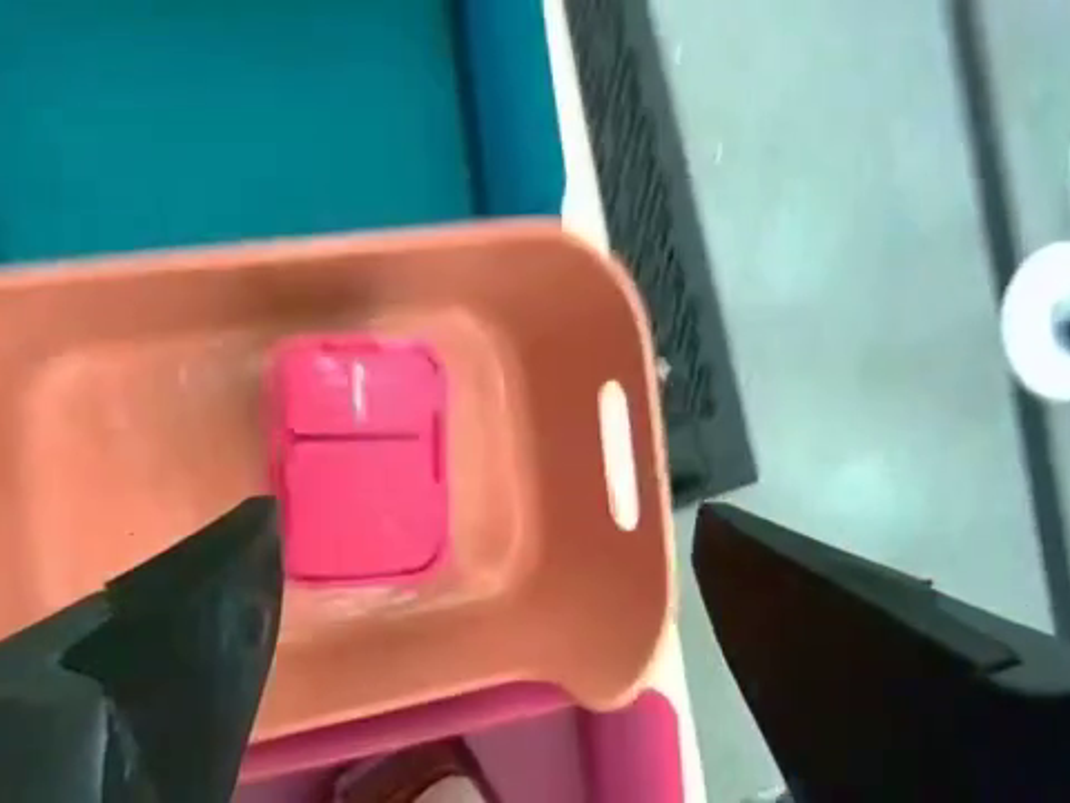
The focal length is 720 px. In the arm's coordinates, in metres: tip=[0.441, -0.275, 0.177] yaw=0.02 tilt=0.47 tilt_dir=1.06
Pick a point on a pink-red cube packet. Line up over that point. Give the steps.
Pink-red cube packet: at (357, 453)
Where the gripper would land: (393, 489)
Error right in the picture ≈ -0.010 m
Error up in the picture ≈ 0.009 m
Picture right, in the arm's axes = (cos(yaw), sin(yaw)) = (cos(0.02), sin(0.02)) = (1.000, 0.020)
Picture up, in the arm's axes = (-sin(yaw), cos(yaw)) = (-0.020, 1.000)
Move = error right · picture right + error up · picture up = -0.010 · (1.000, 0.020) + 0.009 · (-0.020, 1.000) = (-0.010, 0.009) m
Goal = tip + move = (0.441, -0.275) + (-0.010, 0.009) = (0.431, -0.266) m
Length of the move = √((-0.010)² + 0.009²) = 0.013 m
Already lined up (within 0.02 m)? 0.013 < 0.02, so yes
